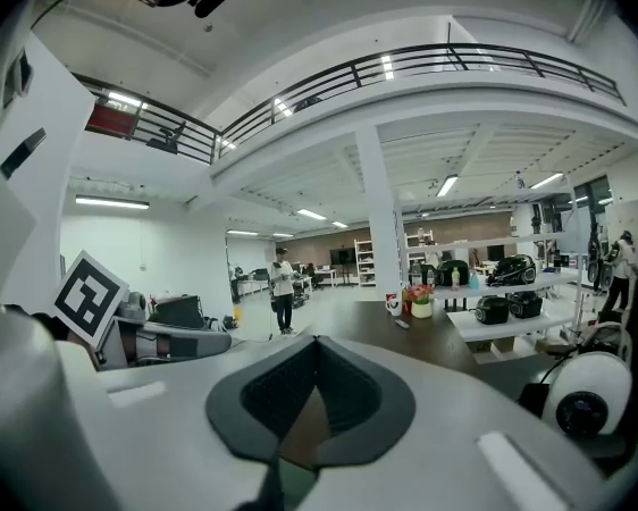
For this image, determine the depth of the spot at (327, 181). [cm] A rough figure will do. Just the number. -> 296
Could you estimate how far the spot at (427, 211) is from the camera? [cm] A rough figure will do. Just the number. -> 172
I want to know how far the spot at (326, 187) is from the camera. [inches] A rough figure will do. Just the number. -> 129
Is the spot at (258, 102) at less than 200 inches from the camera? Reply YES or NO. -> YES
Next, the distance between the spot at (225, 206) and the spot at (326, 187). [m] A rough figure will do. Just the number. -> 2.30
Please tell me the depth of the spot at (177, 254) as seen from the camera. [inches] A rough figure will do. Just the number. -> 108
